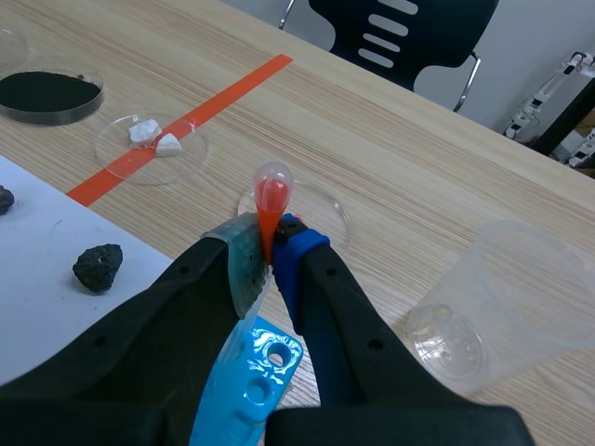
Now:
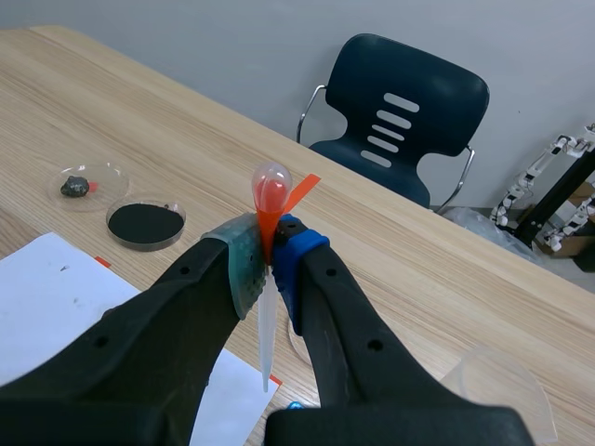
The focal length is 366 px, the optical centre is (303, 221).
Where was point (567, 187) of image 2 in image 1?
[577, 113]
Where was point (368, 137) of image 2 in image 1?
[359, 51]
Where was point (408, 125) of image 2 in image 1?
[405, 32]
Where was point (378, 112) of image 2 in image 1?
[371, 17]
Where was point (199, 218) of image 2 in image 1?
[125, 93]
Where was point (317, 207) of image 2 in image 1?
[288, 90]
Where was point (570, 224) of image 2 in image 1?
[577, 154]
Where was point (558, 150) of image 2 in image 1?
[571, 68]
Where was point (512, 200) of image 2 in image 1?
[516, 130]
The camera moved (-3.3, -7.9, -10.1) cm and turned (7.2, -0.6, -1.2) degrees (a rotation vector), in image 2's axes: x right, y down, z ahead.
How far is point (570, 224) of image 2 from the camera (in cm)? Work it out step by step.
Match in image 1: (577, 154)
Lens distortion: too large to triangulate
Depth ~ 167.8 cm
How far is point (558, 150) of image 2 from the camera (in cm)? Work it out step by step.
Match in image 1: (571, 68)
Lens distortion: small
Corrected for the turn = (571, 68) rotated by (-7.2, 0.6, 1.2) degrees = (568, 124)
Shift in y = 124 - 150 = -26 px
Pixels from centre = 124 - 221 = -97 px
Depth = (focal length * move down - pixels from centre * move ahead) / shift = (366 * (-7.9) - (-97) * (-10.1)) / (-26) = (-2891.4 - 979.7) / (-26) = -3871.1 / (-26) = 148.9 cm
